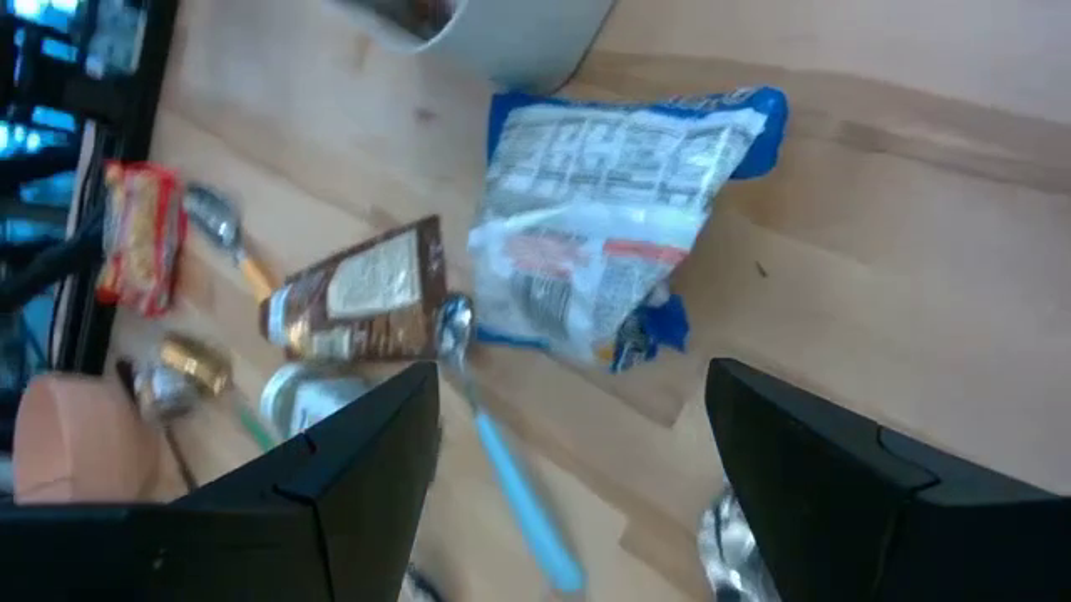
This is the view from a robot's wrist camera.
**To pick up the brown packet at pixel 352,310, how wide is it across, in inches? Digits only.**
2.7

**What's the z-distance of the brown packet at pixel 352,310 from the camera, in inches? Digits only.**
12.5

